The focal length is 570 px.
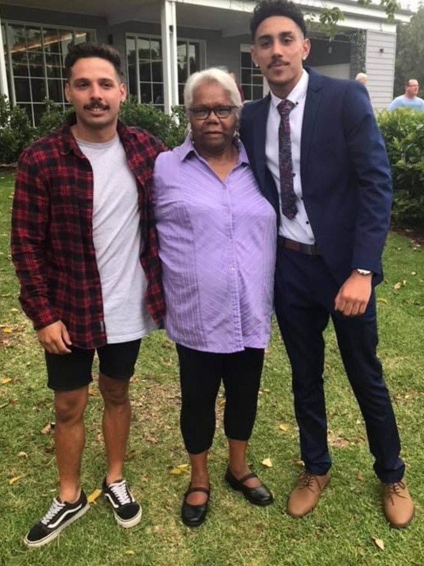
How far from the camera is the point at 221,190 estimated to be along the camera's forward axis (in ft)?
7.74

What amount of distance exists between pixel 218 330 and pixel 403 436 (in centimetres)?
162

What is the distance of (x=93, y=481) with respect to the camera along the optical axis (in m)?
3.03

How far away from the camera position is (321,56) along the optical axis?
20.0 m

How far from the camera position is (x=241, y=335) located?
2.44 m

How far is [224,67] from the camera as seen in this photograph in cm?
253

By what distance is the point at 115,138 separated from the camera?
2.39 m

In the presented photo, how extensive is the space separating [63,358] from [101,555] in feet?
3.00

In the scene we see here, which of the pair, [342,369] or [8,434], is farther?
[342,369]

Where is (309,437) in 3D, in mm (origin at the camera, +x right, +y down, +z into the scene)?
(496, 780, 2861)

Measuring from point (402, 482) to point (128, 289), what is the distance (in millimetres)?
1651

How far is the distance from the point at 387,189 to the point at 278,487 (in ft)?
5.37

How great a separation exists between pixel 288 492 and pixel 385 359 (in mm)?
1764

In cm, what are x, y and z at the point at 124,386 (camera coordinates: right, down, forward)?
(-41, 48, 264)

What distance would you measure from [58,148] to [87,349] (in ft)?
2.72

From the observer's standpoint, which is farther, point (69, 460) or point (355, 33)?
point (355, 33)

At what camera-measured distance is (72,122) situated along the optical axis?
236cm

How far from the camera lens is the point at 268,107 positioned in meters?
2.51

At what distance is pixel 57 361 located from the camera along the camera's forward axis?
94.8 inches

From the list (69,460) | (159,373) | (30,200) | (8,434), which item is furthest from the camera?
(159,373)

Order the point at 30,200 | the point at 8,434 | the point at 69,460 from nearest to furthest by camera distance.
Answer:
1. the point at 30,200
2. the point at 69,460
3. the point at 8,434

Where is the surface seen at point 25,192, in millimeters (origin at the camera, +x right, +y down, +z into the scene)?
(-719, -348, 2183)
